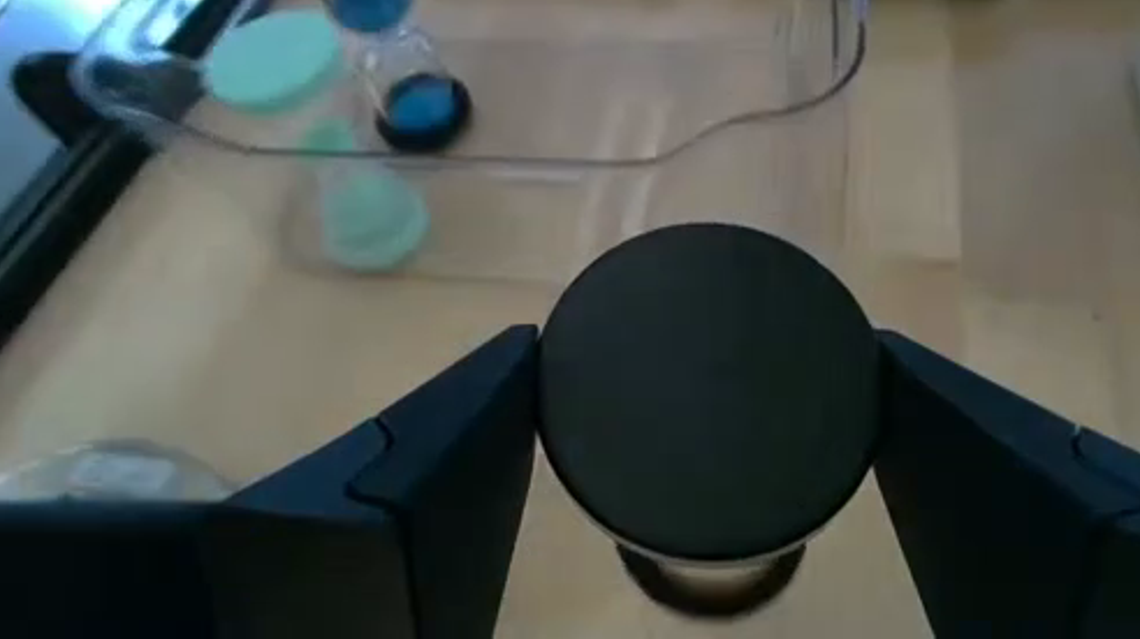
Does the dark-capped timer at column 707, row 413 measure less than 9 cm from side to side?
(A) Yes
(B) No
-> A
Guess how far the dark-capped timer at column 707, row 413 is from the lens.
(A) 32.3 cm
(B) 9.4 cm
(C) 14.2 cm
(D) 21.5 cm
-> B
